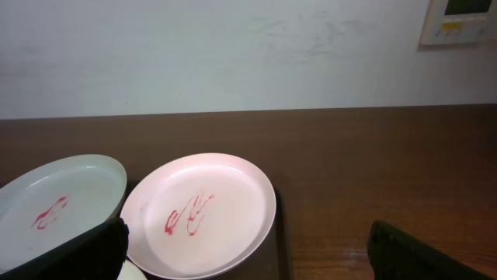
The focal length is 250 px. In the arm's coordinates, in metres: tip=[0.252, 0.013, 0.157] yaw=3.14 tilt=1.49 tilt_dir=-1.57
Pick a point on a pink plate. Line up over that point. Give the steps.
Pink plate: at (201, 214)
Going straight down, the gripper lands: below the image
Error right in the image ≈ -0.068 m
Error up in the image ≈ 0.166 m
Image right, in the arm's axes = (cos(yaw), sin(yaw)) = (cos(3.14), sin(3.14)) = (-1.000, 0.002)
Image up, in the arm's axes = (-sin(yaw), cos(yaw)) = (-0.002, -1.000)
Move = error right · image right + error up · image up = -0.068 · (-1.000, 0.002) + 0.166 · (-0.002, -1.000) = (0.068, -0.166) m
Target = tip + move = (0.252, 0.013) + (0.068, -0.166) = (0.320, -0.153) m
Length of the move = √(0.068² + (-0.166)²) = 0.179 m
Lined up before moving (within 0.02 m)? 0.179 ≥ 0.02, so no
